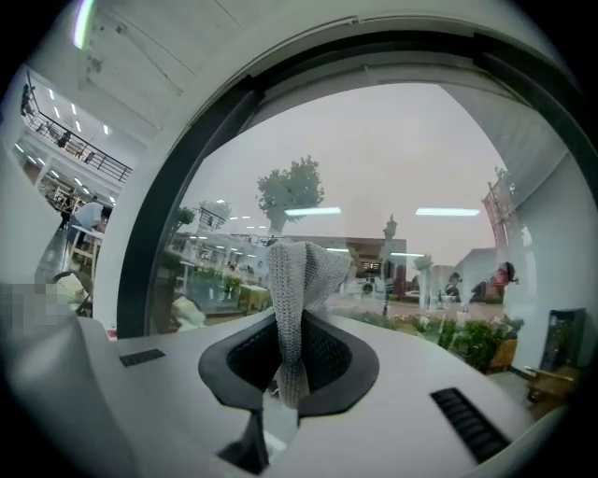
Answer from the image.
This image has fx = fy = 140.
the point at 181,154 depth beyond the point at 291,354: 0.386 m.
farther one between the point at 228,344 and the point at 183,160: The point at 183,160.
the point at 181,154 / the point at 357,341 distance: 0.831 m.
depth reading for the point at 357,341: 0.076 m.
range to the point at 237,341: 0.077 m.
estimated depth of the point at 289,347: 0.094 m.
